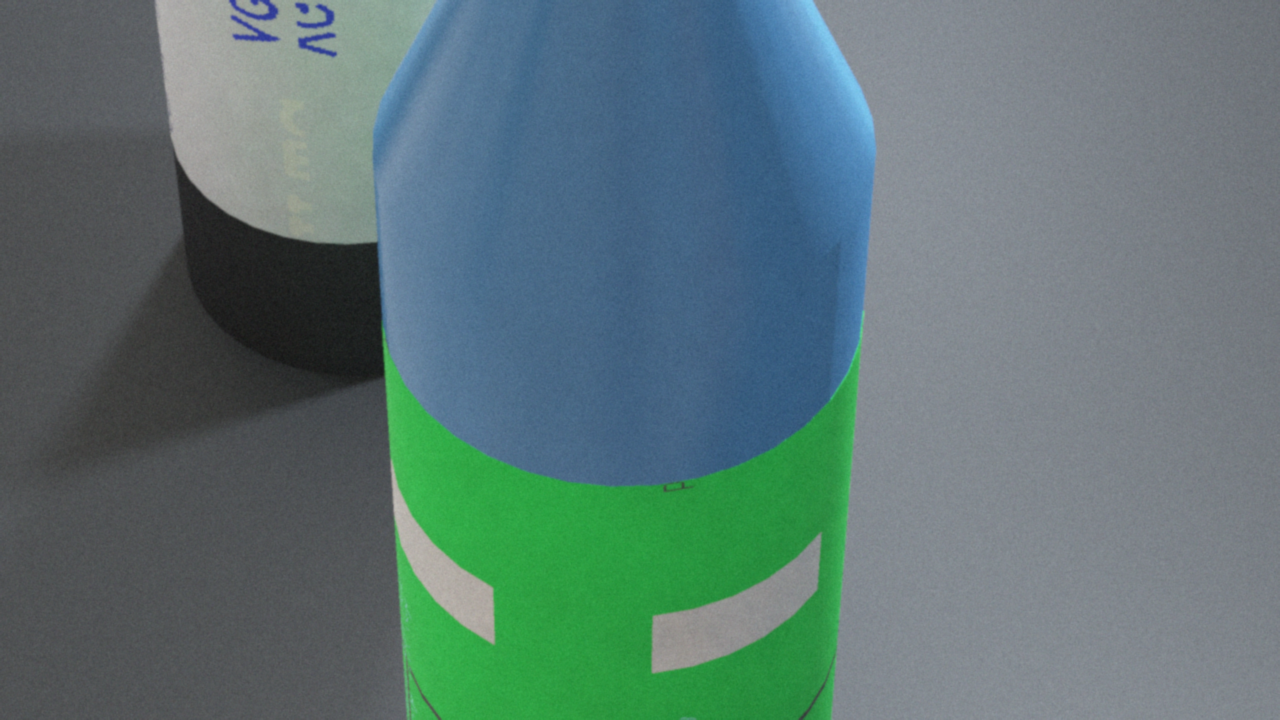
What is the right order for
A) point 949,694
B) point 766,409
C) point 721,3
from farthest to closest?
point 949,694 → point 766,409 → point 721,3

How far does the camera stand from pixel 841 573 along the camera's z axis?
617 millimetres

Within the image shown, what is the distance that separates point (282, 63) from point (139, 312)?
0.320 ft

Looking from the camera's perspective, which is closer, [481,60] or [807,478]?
[481,60]

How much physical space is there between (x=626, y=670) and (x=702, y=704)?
18mm

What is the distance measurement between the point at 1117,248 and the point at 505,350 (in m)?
0.289

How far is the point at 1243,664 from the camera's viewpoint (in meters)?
0.722

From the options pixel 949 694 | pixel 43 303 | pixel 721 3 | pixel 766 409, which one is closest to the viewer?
pixel 721 3

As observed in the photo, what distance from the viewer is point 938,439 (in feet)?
2.497

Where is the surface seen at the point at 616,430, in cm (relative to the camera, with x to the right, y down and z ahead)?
(-0.3, 1.0, 54.5)

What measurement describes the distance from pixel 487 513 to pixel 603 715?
48 millimetres

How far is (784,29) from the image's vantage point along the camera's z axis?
52.4 cm

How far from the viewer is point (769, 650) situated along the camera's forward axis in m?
0.599

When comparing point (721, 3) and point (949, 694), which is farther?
point (949, 694)

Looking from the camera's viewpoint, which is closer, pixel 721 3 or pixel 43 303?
pixel 721 3

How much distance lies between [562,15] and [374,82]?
0.669 ft

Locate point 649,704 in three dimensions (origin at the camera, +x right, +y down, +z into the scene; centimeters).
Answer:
(0.2, 5.6, 59.5)

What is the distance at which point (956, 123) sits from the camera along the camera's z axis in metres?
0.824

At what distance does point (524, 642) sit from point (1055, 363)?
0.220 m

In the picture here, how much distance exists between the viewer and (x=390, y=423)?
1.936ft

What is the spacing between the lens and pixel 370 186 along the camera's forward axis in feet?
2.396

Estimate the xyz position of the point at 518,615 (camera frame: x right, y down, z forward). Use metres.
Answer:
(-0.019, 0.041, 0.584)

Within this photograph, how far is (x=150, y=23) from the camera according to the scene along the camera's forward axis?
0.844 meters
